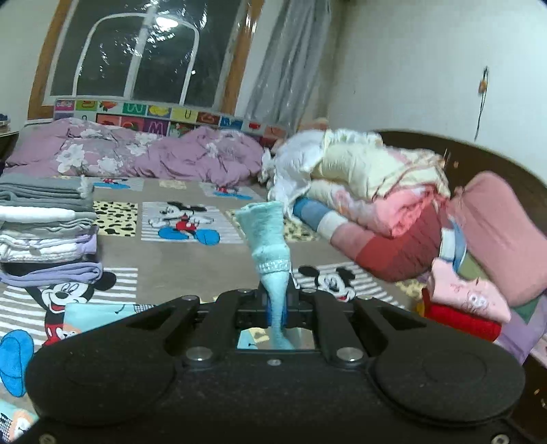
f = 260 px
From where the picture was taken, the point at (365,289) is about 63.0 centimetres away.
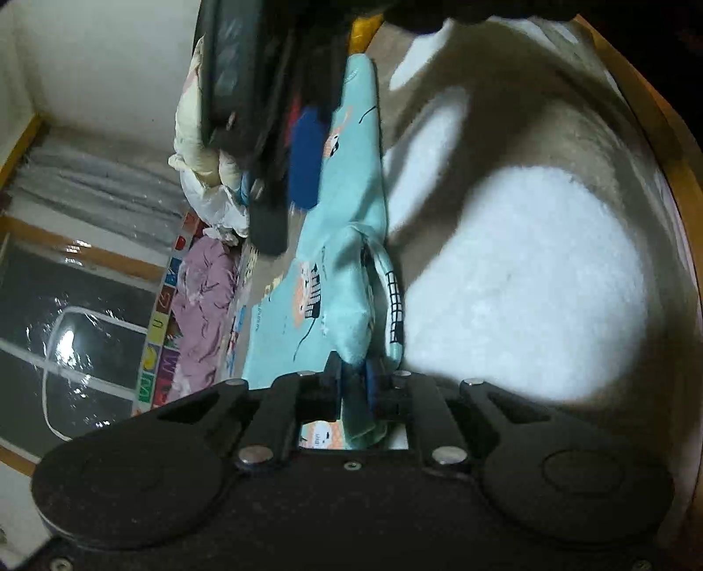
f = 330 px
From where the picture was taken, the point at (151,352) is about 153.6 centimetres away.
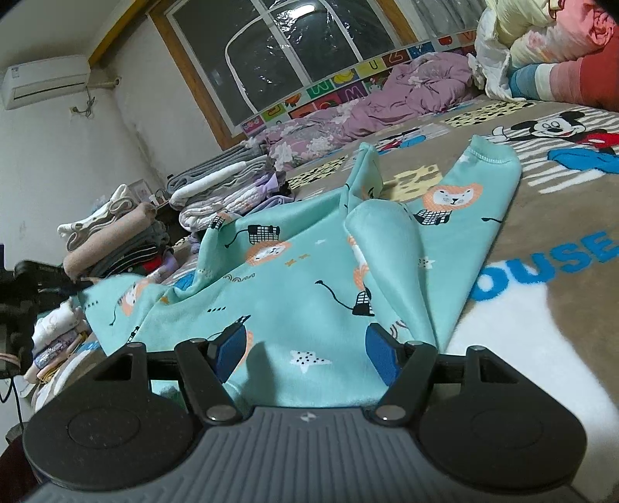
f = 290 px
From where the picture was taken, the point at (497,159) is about 25.6 centimetres away.
